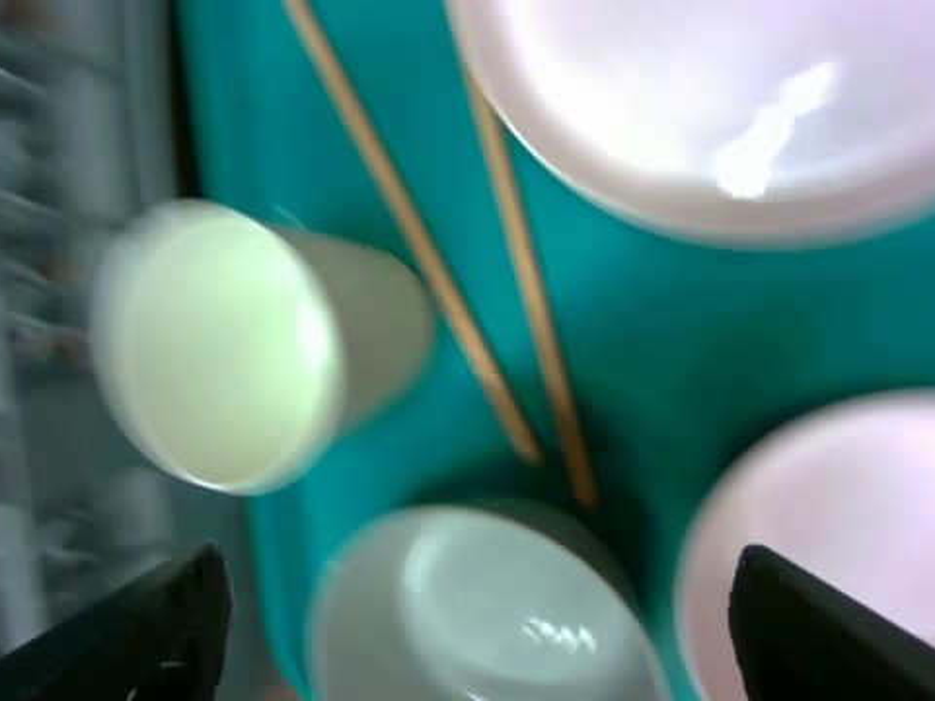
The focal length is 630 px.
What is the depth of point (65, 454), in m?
0.202
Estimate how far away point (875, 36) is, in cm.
17.8
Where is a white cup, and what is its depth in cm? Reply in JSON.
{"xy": [234, 380], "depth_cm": 19.5}
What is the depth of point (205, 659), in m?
0.088
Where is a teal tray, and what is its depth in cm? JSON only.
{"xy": [723, 339], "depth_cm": 20.4}
